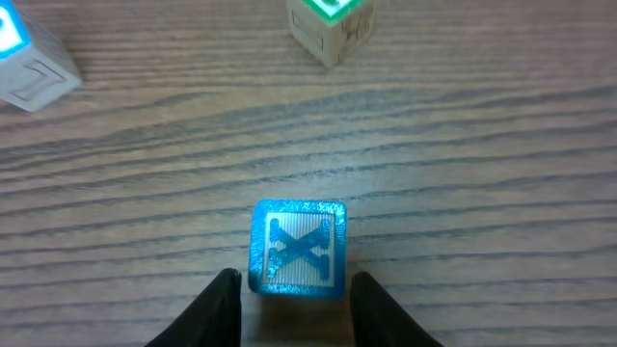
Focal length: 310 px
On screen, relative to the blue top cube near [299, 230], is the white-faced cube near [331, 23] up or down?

up

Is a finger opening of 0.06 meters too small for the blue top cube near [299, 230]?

no

